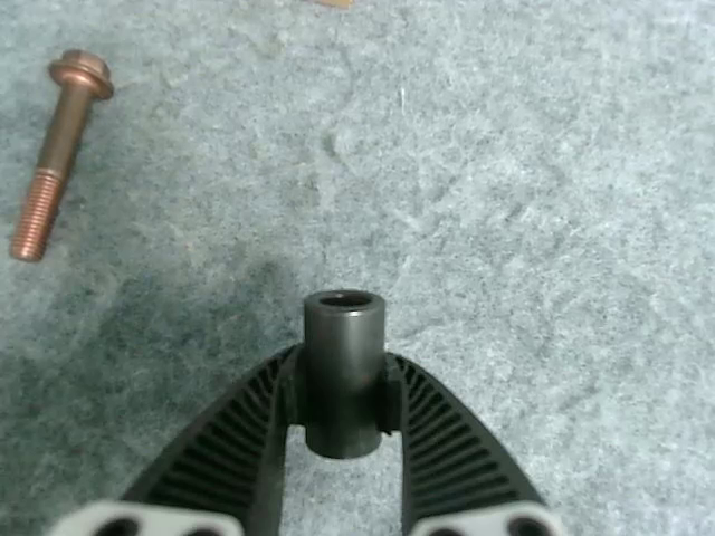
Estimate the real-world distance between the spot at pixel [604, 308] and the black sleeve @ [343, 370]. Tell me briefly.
That's roughly 113 millimetres.
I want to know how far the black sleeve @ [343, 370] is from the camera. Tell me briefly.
It's about 111 millimetres away.
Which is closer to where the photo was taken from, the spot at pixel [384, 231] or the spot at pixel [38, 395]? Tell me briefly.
The spot at pixel [38, 395] is closer to the camera.
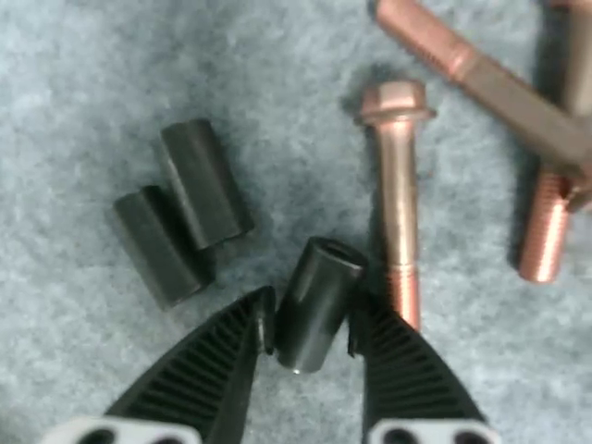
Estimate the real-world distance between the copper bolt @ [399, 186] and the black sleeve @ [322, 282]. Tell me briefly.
That's roughly 31 millimetres.
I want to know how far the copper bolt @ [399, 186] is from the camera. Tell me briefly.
It's about 105 millimetres away.
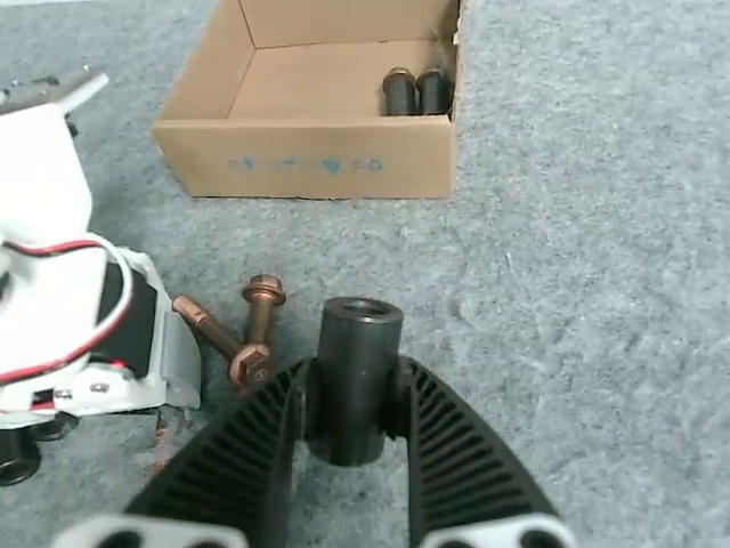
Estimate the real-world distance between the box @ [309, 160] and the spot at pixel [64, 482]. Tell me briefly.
That's roughly 178 millimetres.
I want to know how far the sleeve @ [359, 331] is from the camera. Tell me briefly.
It's about 106 millimetres away.
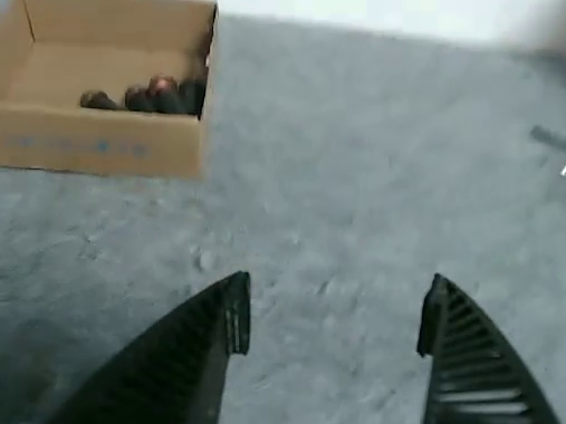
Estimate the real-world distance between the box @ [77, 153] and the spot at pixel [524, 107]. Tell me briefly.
That's roughly 332 millimetres.
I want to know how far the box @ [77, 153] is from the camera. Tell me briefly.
It's about 308 millimetres away.
